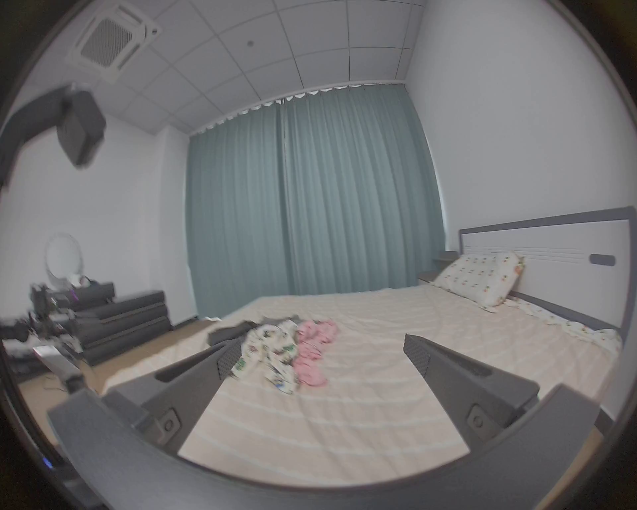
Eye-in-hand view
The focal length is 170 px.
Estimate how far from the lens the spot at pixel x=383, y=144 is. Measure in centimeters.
162.2cm
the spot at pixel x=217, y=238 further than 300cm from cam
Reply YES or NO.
NO
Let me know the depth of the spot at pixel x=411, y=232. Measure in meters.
1.647m
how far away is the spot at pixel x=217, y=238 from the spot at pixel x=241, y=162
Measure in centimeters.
103.2cm
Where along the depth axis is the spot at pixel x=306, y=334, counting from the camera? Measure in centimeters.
66.2cm
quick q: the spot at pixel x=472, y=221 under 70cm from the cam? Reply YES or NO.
NO
